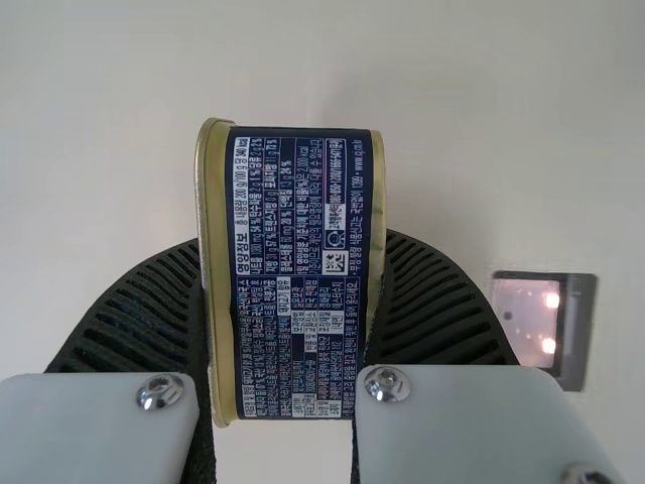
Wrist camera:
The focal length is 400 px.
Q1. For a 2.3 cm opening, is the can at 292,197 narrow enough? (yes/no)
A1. No

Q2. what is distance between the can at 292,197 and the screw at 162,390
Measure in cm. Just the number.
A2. 5.2

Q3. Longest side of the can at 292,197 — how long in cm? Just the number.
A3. 7.7

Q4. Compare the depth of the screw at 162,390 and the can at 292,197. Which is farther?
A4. can

